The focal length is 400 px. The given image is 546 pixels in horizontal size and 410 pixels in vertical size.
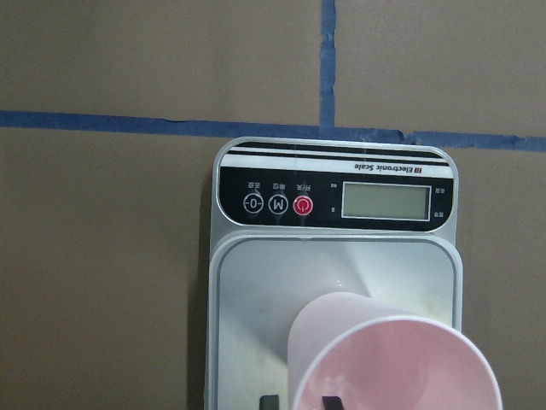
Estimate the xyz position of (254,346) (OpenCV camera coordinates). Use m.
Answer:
(-0.010, 0.077, 0.219)

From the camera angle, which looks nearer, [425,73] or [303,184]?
[303,184]

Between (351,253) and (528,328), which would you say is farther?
(528,328)

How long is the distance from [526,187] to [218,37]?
8.82 inches

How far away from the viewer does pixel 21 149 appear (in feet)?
0.782

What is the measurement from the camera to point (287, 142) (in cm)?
23.3

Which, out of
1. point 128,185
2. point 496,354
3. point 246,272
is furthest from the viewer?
point 496,354

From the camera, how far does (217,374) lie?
21.9 cm

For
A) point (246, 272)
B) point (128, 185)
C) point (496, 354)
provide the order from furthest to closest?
point (496, 354)
point (128, 185)
point (246, 272)

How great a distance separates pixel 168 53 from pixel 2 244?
6.04 inches

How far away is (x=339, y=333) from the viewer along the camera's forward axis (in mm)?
146

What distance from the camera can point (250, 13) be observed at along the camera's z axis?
0.247 m

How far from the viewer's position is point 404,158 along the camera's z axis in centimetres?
23.8

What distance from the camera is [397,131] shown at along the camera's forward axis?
0.844 ft

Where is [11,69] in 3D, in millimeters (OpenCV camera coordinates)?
(-157, -83, 237)

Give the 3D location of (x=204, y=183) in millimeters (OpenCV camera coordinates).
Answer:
(-43, -15, 248)

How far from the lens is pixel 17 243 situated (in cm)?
23.9

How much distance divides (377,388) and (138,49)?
23.5cm

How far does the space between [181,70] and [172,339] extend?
16.7 centimetres

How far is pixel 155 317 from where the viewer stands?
0.810 ft

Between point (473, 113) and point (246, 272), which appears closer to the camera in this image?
point (246, 272)

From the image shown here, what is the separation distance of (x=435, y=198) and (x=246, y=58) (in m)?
0.144

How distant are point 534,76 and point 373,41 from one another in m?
0.112
